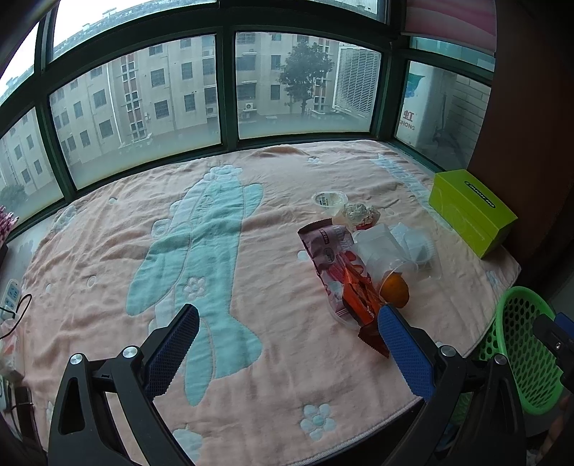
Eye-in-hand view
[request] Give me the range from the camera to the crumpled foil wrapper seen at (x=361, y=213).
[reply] 35.3 centimeters
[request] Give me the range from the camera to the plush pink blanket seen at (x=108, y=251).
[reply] 33.2 centimeters
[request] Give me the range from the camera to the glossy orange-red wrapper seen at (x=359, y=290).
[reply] 23.5 centimeters
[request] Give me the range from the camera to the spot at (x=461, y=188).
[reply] 36.9 centimeters
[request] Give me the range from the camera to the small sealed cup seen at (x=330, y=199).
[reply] 41.2 centimeters
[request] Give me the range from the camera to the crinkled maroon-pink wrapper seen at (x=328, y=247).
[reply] 29.5 centimeters
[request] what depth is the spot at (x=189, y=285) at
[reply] 29.9 centimeters
